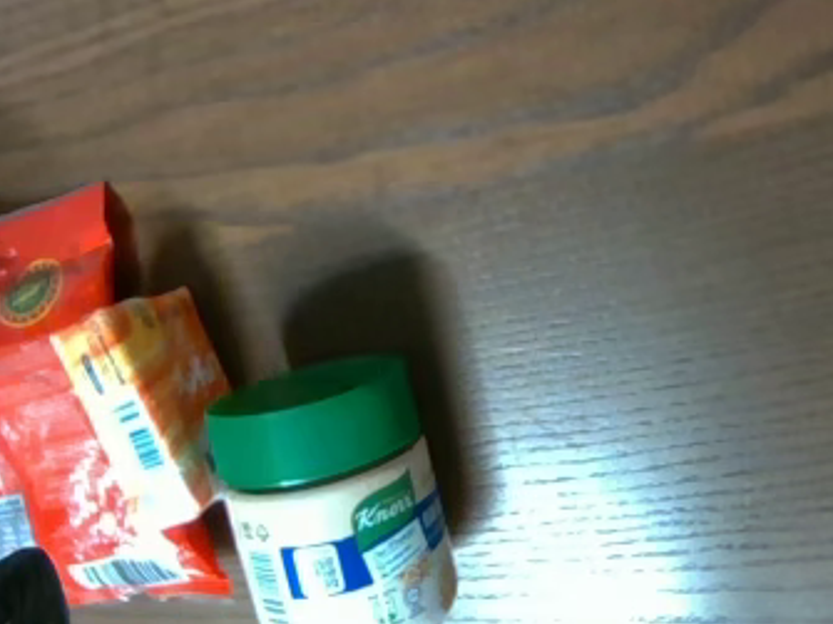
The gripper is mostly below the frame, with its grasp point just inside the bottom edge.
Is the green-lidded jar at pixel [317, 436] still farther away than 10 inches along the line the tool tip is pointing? No
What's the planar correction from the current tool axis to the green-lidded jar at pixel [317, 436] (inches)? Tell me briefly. Move the gripper 1.5 inches left and 2.3 inches down.
